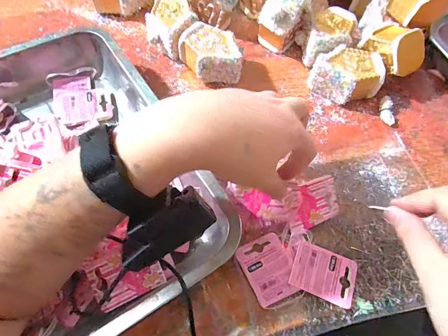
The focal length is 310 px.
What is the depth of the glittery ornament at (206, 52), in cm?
41.4
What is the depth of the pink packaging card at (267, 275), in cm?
29.8
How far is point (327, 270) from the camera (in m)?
0.29
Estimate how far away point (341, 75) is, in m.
0.38
